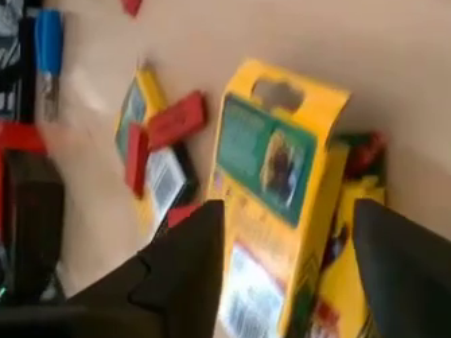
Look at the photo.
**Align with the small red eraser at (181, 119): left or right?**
left

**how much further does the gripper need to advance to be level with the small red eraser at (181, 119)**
14.3 centimeters

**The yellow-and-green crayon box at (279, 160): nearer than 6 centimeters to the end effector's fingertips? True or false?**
true

